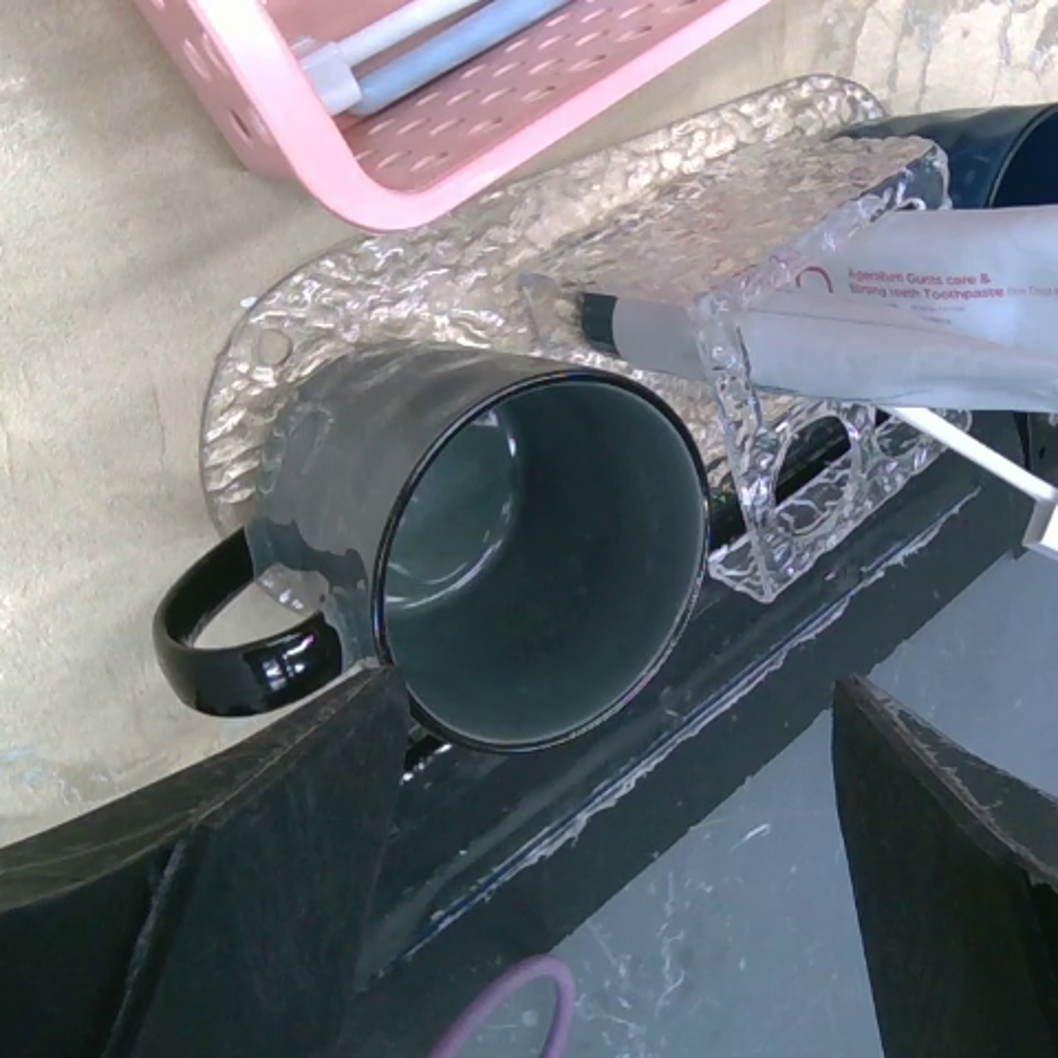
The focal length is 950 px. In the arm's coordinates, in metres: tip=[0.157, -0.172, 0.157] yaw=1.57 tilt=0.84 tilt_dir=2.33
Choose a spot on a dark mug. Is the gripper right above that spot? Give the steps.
Dark mug: at (479, 494)
Where the gripper would land: (288, 492)
Error right in the image ≈ 0.051 m
Error up in the image ≈ -0.007 m
Image right, in the arm's axes = (cos(yaw), sin(yaw)) = (cos(1.57), sin(1.57)) = (0.001, 1.000)
Image up, in the arm's axes = (-sin(yaw), cos(yaw)) = (-1.000, 0.001)
Move = error right * image right + error up * image up = 0.051 * (0.001, 1.000) + (-0.007) * (-1.000, 0.001) = (0.007, 0.051) m
New position = tip + move = (0.157, -0.172) + (0.007, 0.051) = (0.164, -0.121) m
Distance to move = sqrt(0.007^2 + 0.051^2) = 0.051 m
Lined up (within 0.02 m)? 0.051 >= 0.02, so no
